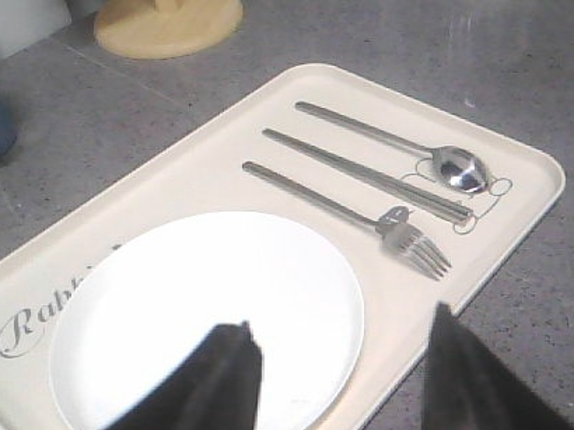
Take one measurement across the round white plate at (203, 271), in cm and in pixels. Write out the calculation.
Physical size ~ 17.9 cm
Edge pixels: (62, 313), (358, 347)
Size in pixels = sqrt((358 - 62)**2 + (347 - 313)**2) = 298 px
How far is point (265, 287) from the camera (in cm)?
44.2
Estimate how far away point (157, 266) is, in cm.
45.3
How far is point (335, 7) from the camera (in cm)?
70.8
